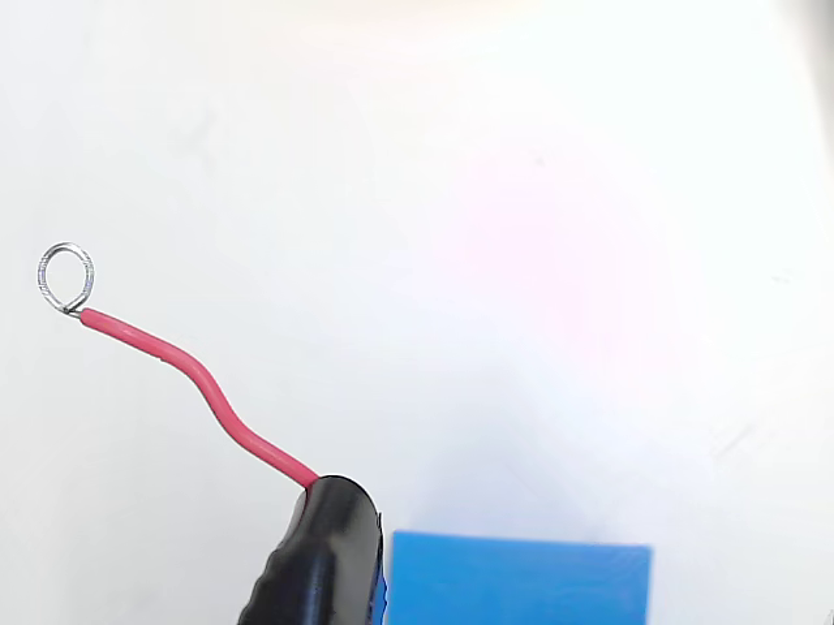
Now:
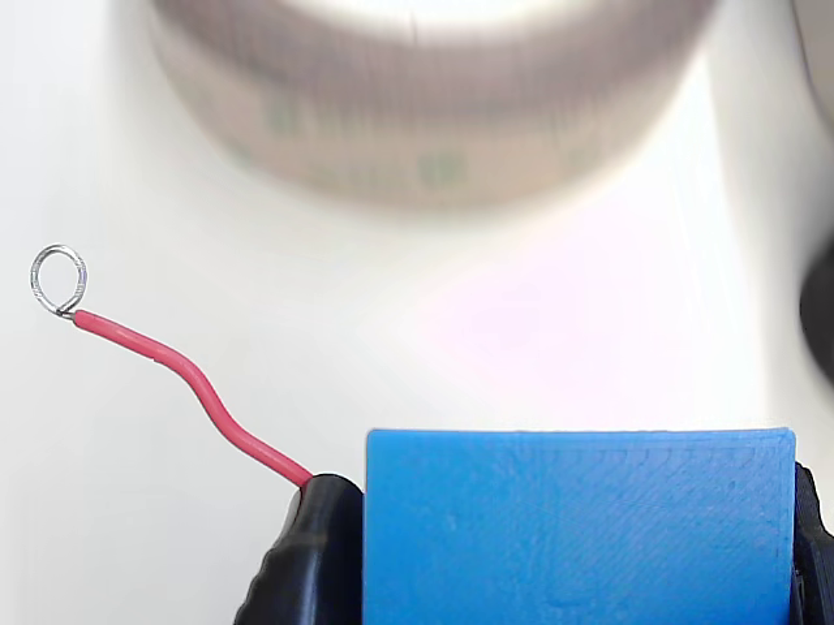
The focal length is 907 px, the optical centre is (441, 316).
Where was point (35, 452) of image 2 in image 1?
[104, 182]
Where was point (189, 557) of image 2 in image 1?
[258, 281]
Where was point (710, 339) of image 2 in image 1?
[797, 102]
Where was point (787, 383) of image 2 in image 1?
out of view
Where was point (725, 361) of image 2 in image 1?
[812, 123]
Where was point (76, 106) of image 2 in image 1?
out of view
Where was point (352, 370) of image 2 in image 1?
[442, 97]
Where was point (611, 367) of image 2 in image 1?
[701, 114]
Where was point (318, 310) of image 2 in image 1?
[410, 45]
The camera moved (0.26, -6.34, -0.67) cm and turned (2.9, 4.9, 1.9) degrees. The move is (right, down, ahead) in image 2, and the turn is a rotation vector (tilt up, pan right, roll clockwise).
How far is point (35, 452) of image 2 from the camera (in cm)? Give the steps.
Same point in image 1: (104, 182)
Lens distortion: too large to triangulate
Estimated depth ≈ 23.8 cm
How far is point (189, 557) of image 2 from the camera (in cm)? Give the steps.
Same point in image 1: (258, 281)
Lens distortion: too large to triangulate
Estimated depth ≈ 23.5 cm
